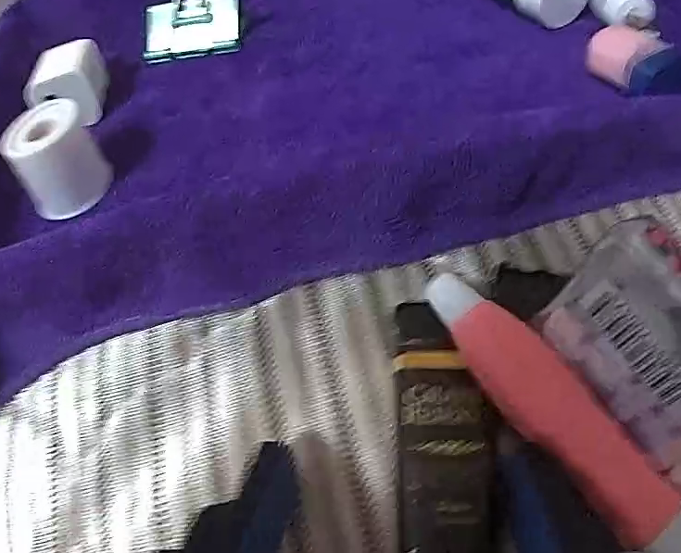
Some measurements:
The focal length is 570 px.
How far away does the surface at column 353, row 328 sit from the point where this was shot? roughly 14.8 cm
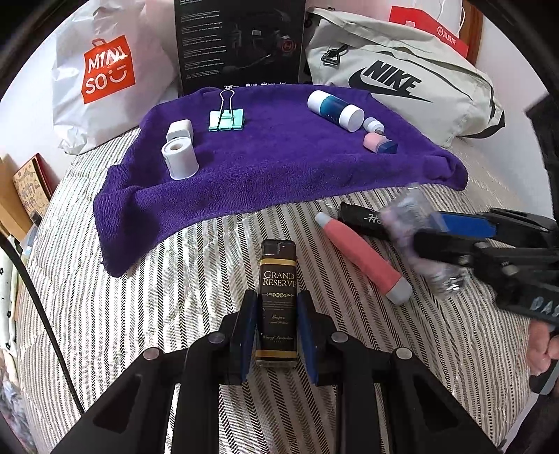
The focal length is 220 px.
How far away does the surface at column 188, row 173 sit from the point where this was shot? roughly 17.8 cm
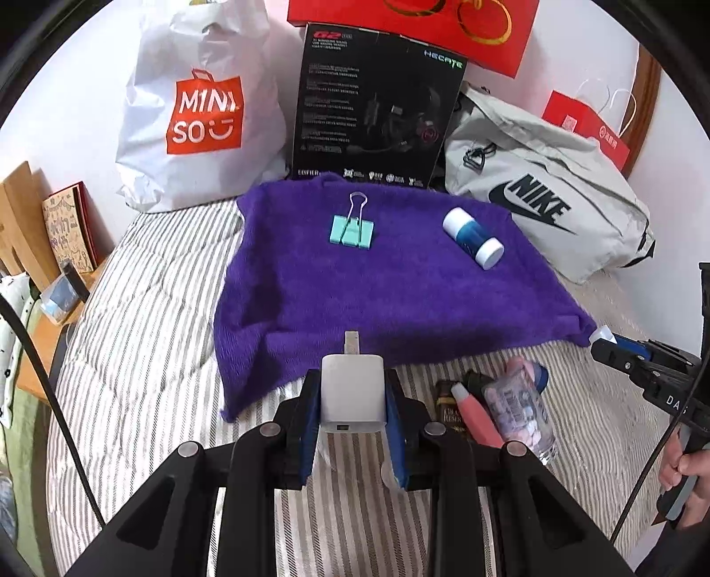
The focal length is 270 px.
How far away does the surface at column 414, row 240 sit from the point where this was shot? roughly 29.7 cm
